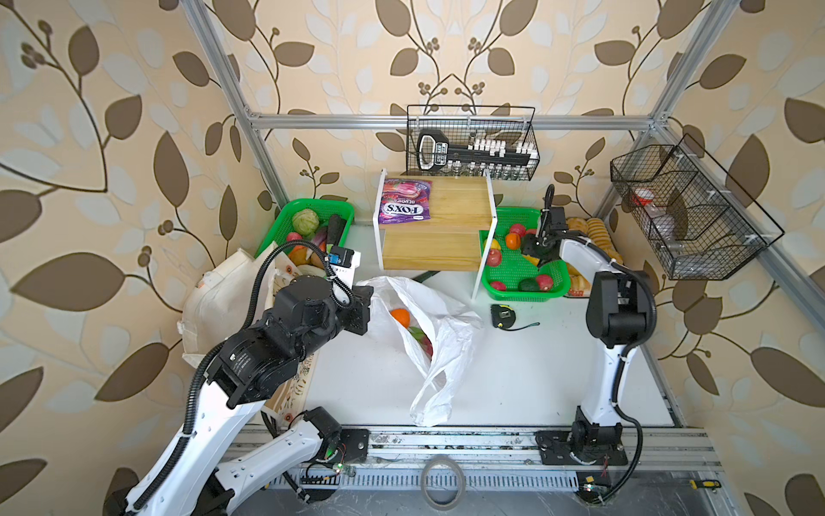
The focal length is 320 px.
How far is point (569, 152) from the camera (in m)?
1.024
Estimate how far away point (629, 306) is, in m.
0.585
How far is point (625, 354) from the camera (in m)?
0.583
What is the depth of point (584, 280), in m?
0.655
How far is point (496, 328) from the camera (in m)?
0.940
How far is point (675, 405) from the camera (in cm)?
86.0
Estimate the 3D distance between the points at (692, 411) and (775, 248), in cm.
46.3
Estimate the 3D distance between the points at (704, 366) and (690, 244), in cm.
30.6
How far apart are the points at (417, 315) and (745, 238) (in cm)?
69.4
